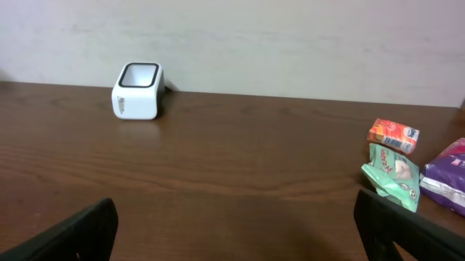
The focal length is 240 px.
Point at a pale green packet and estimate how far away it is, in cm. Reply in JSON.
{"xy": [391, 172], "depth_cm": 33.4}
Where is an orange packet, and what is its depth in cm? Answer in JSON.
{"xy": [389, 133], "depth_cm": 43.6}
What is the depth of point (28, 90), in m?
0.593
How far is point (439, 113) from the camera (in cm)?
57.9
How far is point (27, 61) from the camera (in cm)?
58.1
